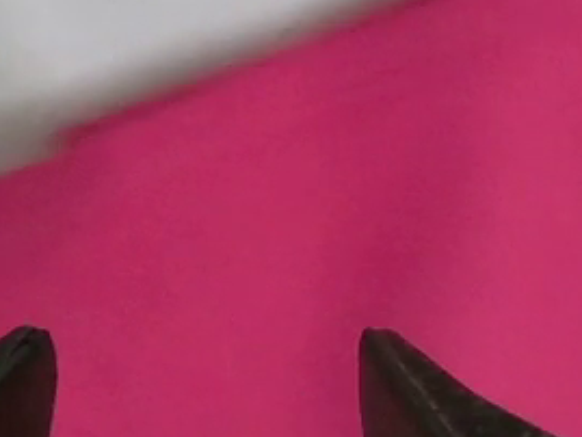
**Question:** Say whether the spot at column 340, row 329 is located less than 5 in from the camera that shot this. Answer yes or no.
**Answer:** no

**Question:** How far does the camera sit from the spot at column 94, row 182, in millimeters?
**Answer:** approx. 224 mm

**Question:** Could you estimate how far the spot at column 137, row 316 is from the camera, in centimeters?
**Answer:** approx. 23.4 cm

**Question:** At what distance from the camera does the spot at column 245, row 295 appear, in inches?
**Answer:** approx. 9.5 in

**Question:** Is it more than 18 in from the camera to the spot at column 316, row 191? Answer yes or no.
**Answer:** no

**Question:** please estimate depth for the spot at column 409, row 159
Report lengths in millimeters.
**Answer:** approx. 247 mm

